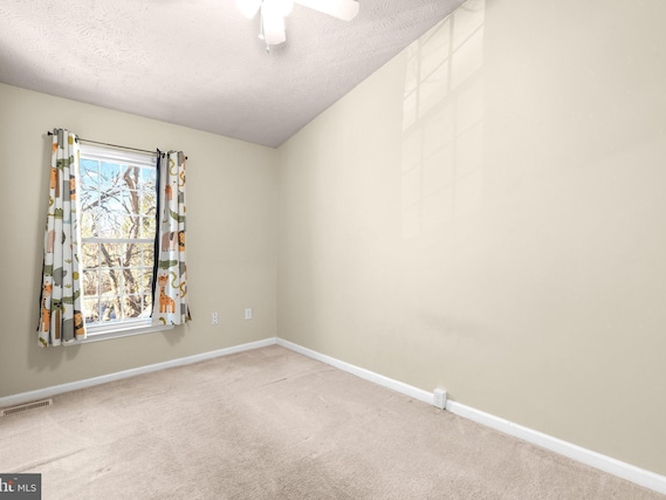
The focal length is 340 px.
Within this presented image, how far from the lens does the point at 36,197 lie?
2641mm

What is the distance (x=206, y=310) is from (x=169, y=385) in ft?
2.83

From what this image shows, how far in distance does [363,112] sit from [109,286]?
3256mm

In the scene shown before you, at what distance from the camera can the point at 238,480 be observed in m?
1.67

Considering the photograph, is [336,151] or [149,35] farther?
[336,151]

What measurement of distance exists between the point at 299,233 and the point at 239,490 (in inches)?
98.5

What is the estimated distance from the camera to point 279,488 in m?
1.60

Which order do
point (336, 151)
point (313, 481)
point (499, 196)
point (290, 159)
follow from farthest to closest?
1. point (290, 159)
2. point (336, 151)
3. point (499, 196)
4. point (313, 481)

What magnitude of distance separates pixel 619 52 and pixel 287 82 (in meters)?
2.18

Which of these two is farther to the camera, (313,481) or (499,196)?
(499,196)

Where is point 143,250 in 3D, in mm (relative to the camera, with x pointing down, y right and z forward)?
(-2, -1881, 3368)

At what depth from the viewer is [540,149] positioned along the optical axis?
1.94 m

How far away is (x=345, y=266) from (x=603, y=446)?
6.89 ft

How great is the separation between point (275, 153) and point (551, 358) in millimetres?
3397

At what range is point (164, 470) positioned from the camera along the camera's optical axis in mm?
1758

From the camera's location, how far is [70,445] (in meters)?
1.98

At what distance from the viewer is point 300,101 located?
3140 mm

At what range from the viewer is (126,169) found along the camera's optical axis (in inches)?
132

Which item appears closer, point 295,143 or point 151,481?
point 151,481

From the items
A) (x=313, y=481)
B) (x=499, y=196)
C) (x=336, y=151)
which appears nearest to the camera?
(x=313, y=481)

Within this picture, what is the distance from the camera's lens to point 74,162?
8.86ft

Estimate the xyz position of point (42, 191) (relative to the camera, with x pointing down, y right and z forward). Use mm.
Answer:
(-460, -2273, 2663)

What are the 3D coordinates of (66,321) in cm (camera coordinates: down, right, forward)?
(55, -208, 265)
